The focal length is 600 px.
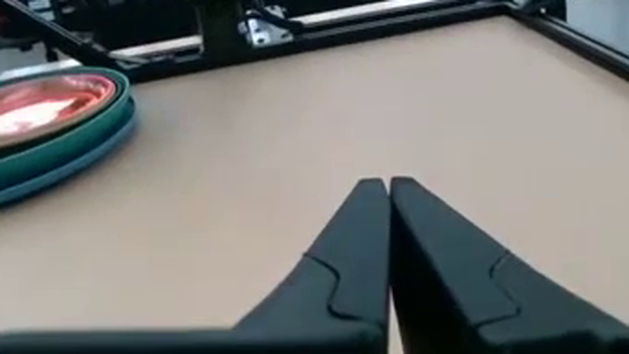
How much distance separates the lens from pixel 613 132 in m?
0.46

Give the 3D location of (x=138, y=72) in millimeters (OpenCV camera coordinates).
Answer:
(-212, -126, 715)

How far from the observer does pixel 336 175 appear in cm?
46.4

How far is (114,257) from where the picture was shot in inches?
16.20

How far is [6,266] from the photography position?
421 millimetres

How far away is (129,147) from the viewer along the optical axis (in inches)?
22.03

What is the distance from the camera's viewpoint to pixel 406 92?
0.58 metres

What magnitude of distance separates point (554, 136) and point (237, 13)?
40.2cm

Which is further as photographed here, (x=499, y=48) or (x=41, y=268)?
(x=499, y=48)

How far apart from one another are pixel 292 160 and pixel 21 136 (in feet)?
0.77

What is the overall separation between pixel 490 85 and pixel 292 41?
10.36 inches

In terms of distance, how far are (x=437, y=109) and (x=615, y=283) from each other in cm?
25.0

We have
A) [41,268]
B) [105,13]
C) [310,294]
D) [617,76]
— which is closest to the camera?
[310,294]

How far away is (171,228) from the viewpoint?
1.420 ft

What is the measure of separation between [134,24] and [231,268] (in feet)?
5.45

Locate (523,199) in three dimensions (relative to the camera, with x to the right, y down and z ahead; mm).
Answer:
(141, 14, 404)

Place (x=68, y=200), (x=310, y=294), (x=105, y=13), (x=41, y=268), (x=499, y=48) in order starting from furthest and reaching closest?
(x=105, y=13) > (x=499, y=48) > (x=68, y=200) > (x=41, y=268) > (x=310, y=294)

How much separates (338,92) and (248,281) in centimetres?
28.5

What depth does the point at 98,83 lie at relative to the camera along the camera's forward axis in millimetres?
601

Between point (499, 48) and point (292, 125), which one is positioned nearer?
point (292, 125)

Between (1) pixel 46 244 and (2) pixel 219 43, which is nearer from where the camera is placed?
(1) pixel 46 244

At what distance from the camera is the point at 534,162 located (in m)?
0.44

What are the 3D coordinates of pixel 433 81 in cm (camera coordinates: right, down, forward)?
(12.0, -9.6, 59.4)
